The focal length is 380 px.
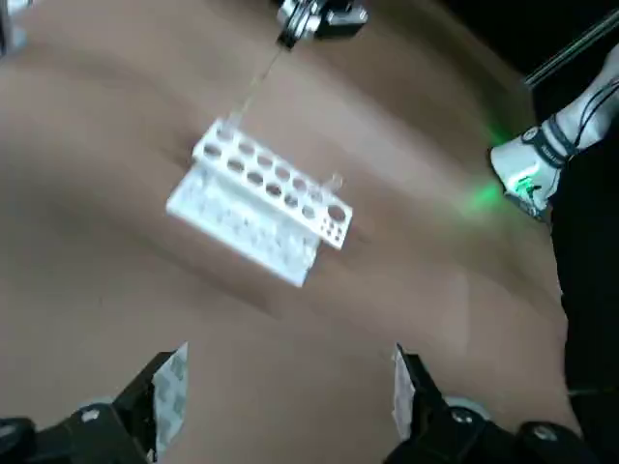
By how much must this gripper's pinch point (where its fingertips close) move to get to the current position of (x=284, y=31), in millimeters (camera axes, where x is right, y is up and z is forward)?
(-14, 224, 158)

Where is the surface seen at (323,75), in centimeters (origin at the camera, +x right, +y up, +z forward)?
(2.6, 34.6, 80.2)

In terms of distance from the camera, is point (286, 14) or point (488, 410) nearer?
point (286, 14)

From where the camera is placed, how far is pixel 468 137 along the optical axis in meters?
1.014

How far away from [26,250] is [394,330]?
512mm

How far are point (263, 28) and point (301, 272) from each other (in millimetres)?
531

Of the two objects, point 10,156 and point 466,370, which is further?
point 466,370

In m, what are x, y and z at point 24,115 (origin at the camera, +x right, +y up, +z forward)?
(-0.358, 0.152, 0.464)

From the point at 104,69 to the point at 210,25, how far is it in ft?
0.780

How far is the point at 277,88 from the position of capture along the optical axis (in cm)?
71.5

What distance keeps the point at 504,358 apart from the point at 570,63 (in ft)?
3.976

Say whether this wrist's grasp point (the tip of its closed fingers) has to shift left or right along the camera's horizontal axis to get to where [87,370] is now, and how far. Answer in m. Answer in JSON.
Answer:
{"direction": "left", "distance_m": 0.227}

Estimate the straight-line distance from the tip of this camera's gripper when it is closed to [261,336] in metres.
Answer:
0.358

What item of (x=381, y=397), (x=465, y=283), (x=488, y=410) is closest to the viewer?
(x=381, y=397)

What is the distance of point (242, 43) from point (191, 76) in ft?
0.522

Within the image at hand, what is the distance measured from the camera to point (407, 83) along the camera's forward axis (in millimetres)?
971

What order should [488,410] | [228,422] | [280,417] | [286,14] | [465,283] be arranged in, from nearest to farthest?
[286,14], [228,422], [280,417], [488,410], [465,283]

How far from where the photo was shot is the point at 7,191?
422 mm

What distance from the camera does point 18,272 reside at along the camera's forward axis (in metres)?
0.398

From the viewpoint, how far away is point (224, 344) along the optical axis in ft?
1.548

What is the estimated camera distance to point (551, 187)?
974 millimetres

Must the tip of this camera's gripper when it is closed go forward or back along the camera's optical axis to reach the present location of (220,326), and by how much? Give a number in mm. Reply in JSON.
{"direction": "forward", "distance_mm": 323}

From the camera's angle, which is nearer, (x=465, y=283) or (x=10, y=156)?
(x=10, y=156)

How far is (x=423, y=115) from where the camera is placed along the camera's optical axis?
94.3cm

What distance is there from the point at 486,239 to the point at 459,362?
325 millimetres

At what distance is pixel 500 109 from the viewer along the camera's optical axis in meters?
1.198

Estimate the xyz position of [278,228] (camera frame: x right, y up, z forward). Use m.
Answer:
(-0.050, 0.013, 0.562)
